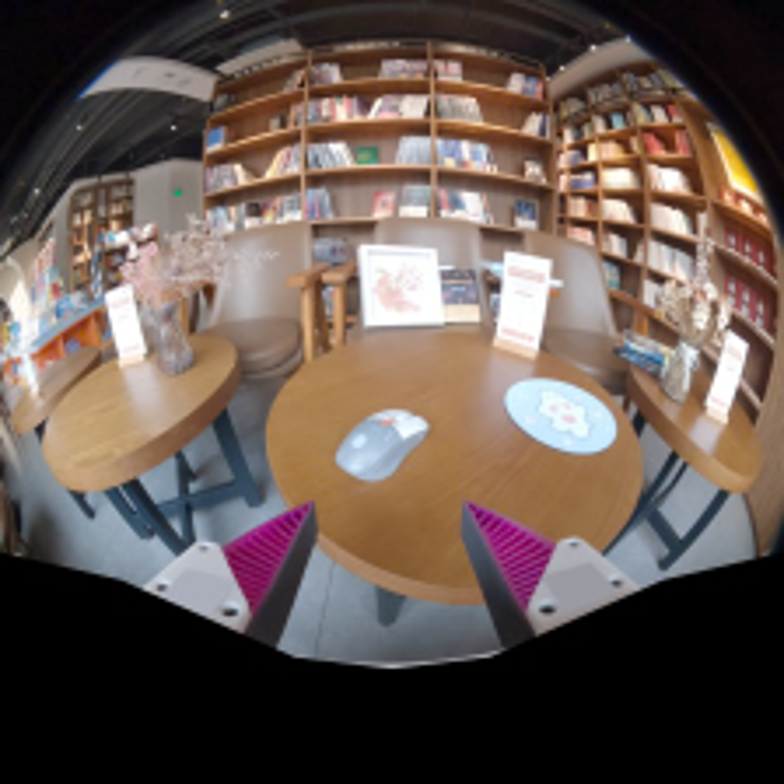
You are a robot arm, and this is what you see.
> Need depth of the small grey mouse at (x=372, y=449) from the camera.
It's 0.331 metres away.
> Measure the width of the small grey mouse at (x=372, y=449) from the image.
Around 0.061 metres across.
